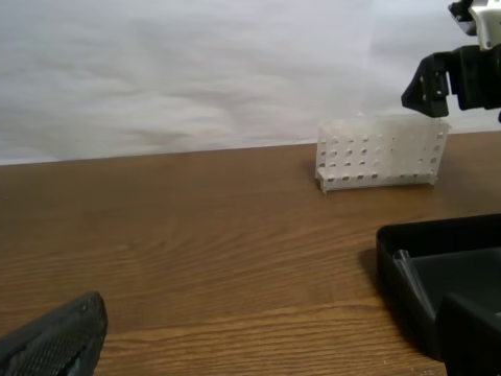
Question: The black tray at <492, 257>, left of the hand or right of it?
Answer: The black tray at <492, 257>? right.

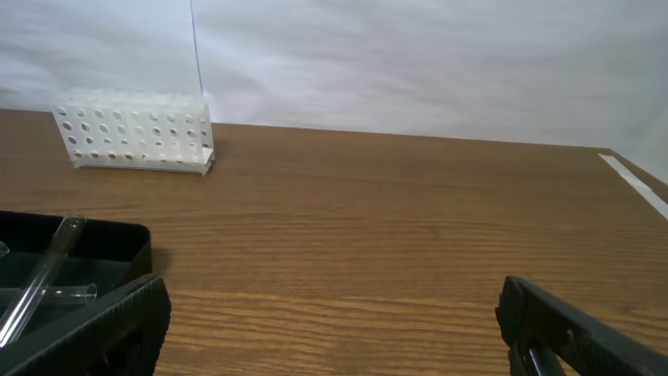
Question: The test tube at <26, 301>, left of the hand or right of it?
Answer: The test tube at <26, 301>? left.

